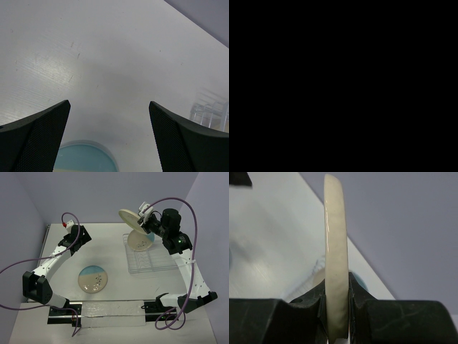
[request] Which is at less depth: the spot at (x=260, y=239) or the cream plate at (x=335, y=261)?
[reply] The cream plate at (x=335, y=261).
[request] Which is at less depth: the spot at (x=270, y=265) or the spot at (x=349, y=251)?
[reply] The spot at (x=270, y=265).
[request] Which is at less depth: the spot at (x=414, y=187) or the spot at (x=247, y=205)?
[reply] The spot at (x=414, y=187).
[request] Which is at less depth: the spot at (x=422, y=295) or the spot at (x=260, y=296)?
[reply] The spot at (x=260, y=296).
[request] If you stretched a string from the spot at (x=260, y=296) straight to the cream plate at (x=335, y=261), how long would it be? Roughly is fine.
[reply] About 0.47 m.
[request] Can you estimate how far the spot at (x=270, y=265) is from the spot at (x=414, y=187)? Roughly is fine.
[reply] I'd say 0.54 m.
